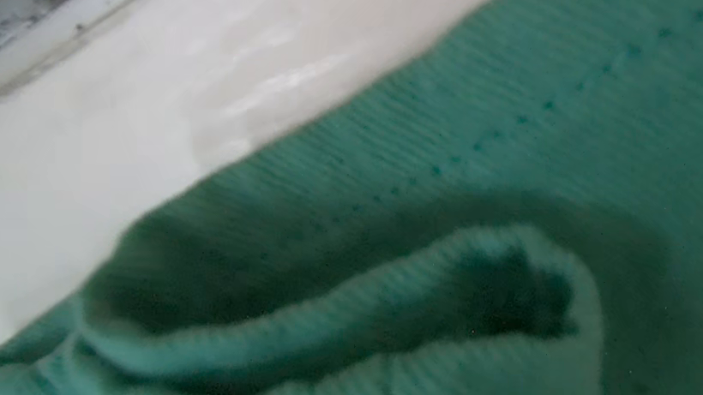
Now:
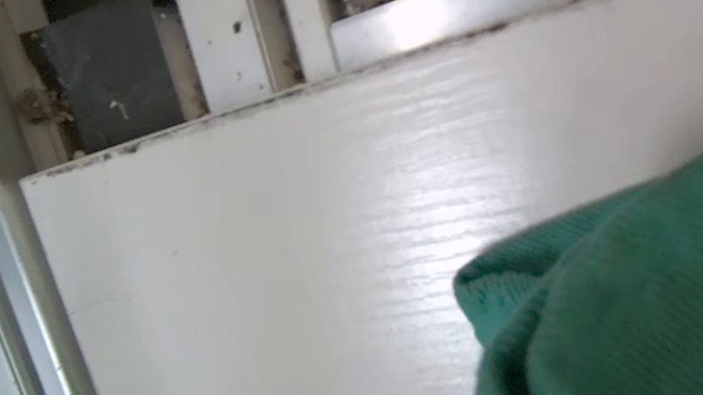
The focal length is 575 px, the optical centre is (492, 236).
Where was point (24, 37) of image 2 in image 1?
out of view
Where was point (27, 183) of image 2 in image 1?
out of view
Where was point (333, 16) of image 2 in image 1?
out of view
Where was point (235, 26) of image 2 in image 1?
out of view
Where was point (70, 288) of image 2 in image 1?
out of view
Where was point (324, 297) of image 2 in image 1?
out of view
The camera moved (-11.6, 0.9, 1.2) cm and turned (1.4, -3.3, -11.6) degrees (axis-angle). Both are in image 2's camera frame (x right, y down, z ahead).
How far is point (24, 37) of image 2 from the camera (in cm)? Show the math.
Match in image 1: out of view, so can't triangulate
Depth by eye ≈ 15.3 cm
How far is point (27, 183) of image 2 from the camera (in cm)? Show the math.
Match in image 1: out of view, so can't triangulate
Depth by eye ≈ 14.5 cm
